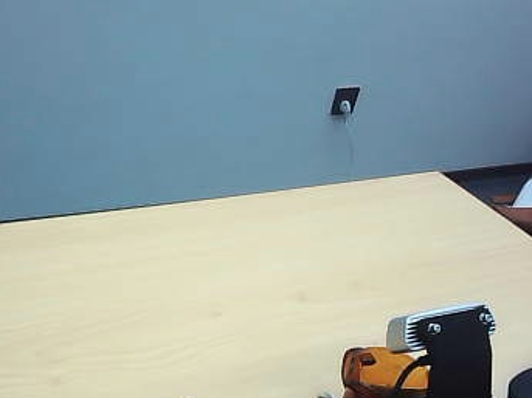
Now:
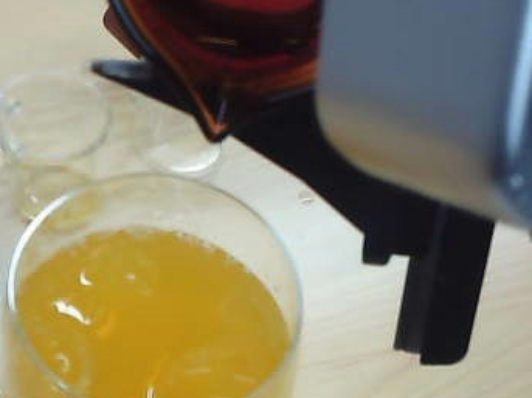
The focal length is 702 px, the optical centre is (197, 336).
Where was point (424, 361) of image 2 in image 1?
moved
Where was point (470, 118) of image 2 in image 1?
out of view
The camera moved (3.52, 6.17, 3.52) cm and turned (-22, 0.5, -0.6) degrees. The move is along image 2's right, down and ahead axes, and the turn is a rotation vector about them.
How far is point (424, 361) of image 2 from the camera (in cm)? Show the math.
Match in image 1: it moved, so can't triangulate
Estimated depth ~ 16.7 cm
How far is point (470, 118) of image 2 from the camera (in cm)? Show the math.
Match in image 1: out of view, so can't triangulate
Estimated depth ~ 6.5 cm
